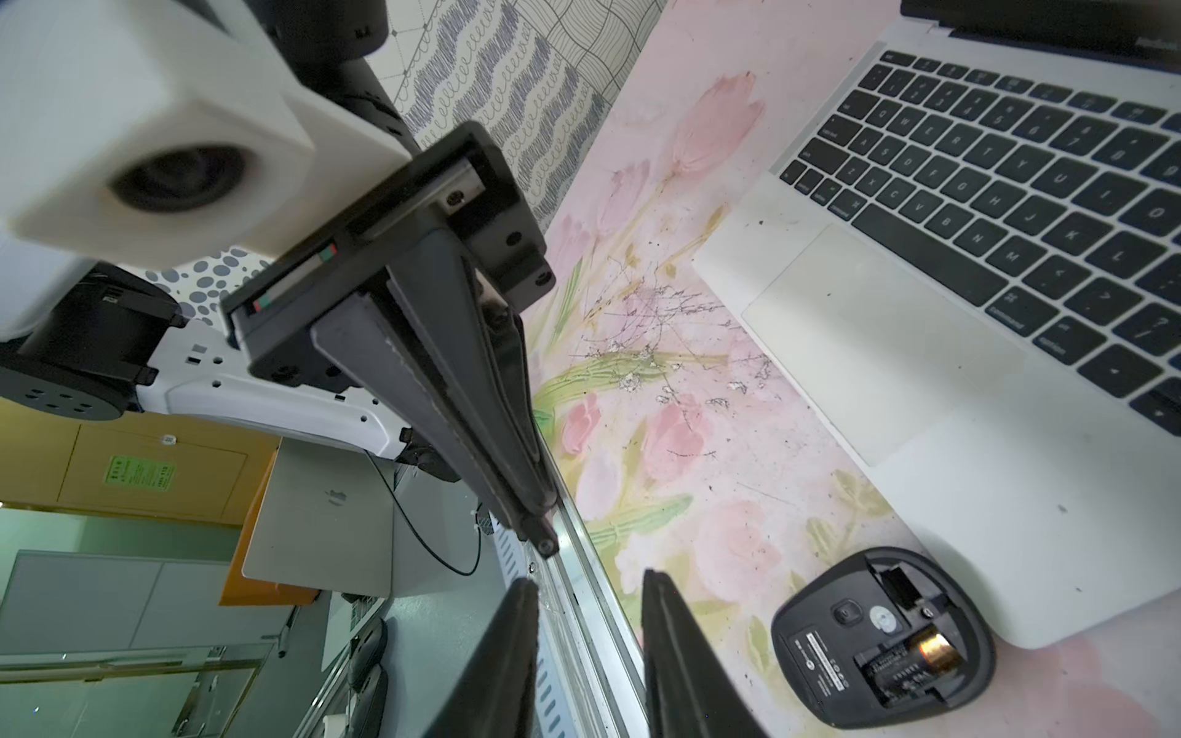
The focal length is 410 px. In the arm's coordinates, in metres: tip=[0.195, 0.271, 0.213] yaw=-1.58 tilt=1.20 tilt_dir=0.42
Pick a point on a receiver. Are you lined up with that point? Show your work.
Receiver: pixel (543, 537)
Where the gripper would land if it went straight down: (852, 616)
Error right in the picture ≈ -0.025 m
Error up in the picture ≈ 0.016 m
Picture right, in the arm's axes = (cos(yaw), sin(yaw)) = (cos(-1.58), sin(-1.58)) = (-0.009, -1.000)
Picture up, in the arm's axes = (-sin(yaw), cos(yaw)) = (1.000, -0.009)
Move = error right * picture right + error up * picture up = -0.025 * (-0.009, -1.000) + 0.016 * (1.000, -0.009) = (0.016, 0.025) m
Goal = tip + move = (0.195, 0.271) + (0.016, 0.025) = (0.211, 0.296) m
Length of the move = sqrt(0.016^2 + 0.025^2) = 0.030 m
Lined up (within 0.02 m)? 0.030 >= 0.02, so no
